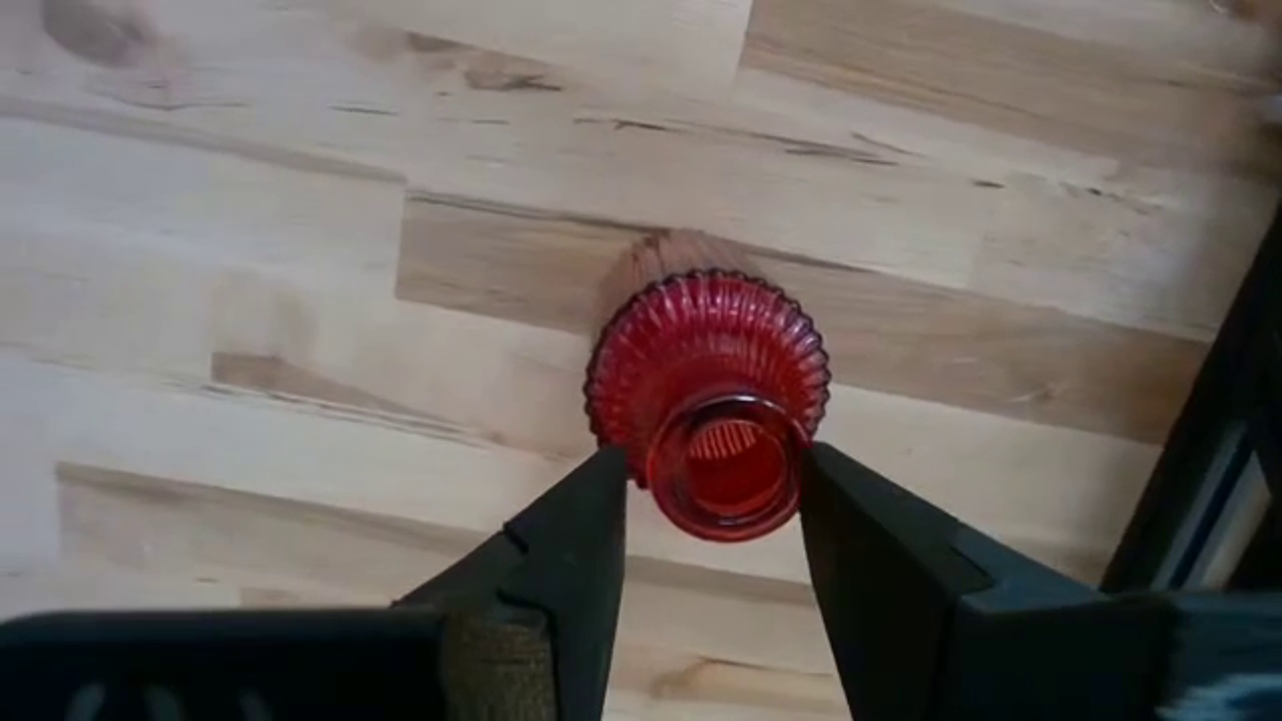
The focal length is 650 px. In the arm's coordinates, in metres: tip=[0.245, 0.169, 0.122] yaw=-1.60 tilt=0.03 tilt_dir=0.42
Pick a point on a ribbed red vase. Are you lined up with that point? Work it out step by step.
Ribbed red vase: pixel (706, 389)
Spot straight below the gripper: (712, 442)
Offset right in the image ≈ 0.000 m
Offset up in the image ≈ 0.007 m
Image right, in the arm's axes = (cos(yaw), sin(yaw)) = (cos(-1.60), sin(-1.60)) = (-0.029, -1.000)
Image up, in the arm's axes = (-sin(yaw), cos(yaw)) = (1.000, -0.029)
Move = offset right × image right + offset up × image up = 0.000 × (-0.029, -1.000) + 0.007 × (1.000, -0.029) = (0.007, 0.000) m
Target = tip + move = (0.245, 0.169) + (0.007, 0.000) = (0.252, 0.169) m
Distance to move = √(0.007² + 0.000²) = 0.007 m
Lined up (within 0.02 m)? 0.007 < 0.02, so yes
